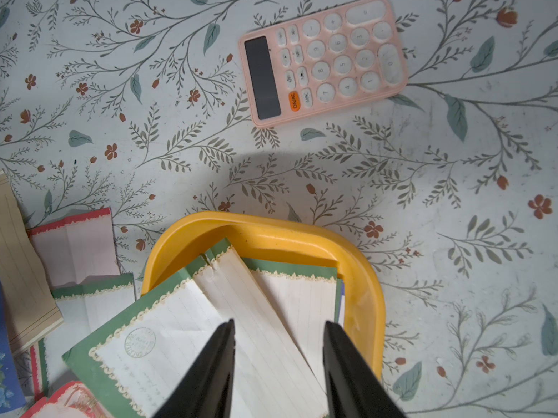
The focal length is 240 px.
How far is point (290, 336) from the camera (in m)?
0.204
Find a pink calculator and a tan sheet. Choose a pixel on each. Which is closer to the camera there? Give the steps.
Pink calculator: pixel (320, 60), depth ≈ 21.5 cm
Tan sheet: pixel (5, 257), depth ≈ 25.6 cm
Depths: 21.5 < 25.6
Answer: pink calculator
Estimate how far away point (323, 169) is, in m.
0.222
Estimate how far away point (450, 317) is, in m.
0.197
